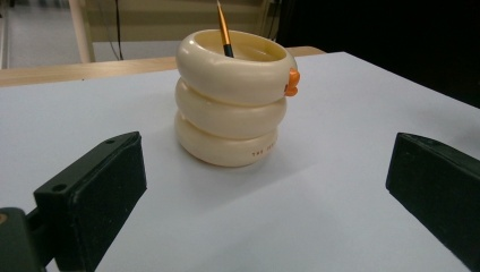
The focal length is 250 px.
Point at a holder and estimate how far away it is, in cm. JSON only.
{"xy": [232, 102], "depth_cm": 18.4}
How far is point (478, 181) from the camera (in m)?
0.063
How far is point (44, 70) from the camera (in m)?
0.350
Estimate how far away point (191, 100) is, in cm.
19.5
